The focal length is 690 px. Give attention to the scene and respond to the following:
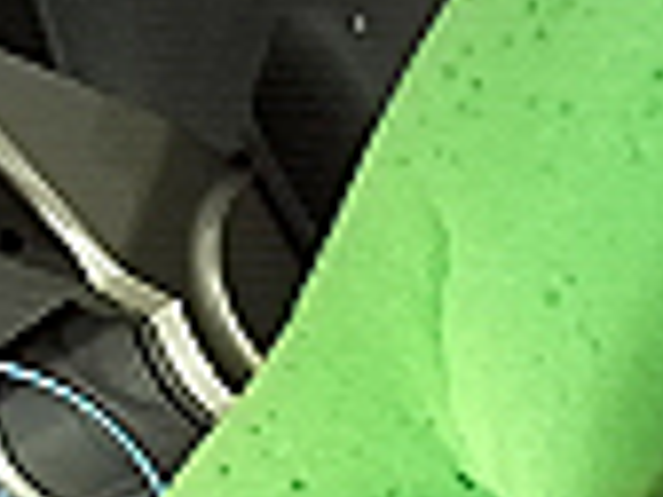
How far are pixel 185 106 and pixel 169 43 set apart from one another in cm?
3.4

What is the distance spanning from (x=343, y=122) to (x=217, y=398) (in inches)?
4.74

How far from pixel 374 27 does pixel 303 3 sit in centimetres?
4.0

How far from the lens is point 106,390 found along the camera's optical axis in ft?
0.915

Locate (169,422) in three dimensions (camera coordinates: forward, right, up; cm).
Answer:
(27.0, -5.8, -6.4)

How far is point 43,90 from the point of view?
0.262 m

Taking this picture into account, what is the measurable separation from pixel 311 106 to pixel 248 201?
0.161 feet

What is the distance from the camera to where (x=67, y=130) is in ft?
0.847

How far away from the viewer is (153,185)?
0.866ft

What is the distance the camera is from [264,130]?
0.283 metres

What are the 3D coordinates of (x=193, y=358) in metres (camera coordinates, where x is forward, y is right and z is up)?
(0.253, -0.047, -0.038)

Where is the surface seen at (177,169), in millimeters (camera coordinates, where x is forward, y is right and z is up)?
(272, -57, 30)

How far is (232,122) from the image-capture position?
354mm

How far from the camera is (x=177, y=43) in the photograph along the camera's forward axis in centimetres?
37.2

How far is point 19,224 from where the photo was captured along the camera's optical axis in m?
0.246

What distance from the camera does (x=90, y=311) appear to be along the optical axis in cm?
27.3
